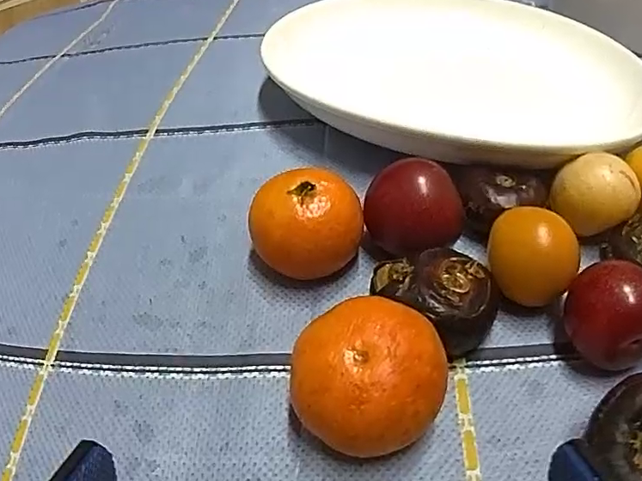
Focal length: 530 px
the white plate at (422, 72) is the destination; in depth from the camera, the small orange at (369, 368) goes farther
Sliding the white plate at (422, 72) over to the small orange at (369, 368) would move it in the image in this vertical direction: down.
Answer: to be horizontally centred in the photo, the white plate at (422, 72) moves left.
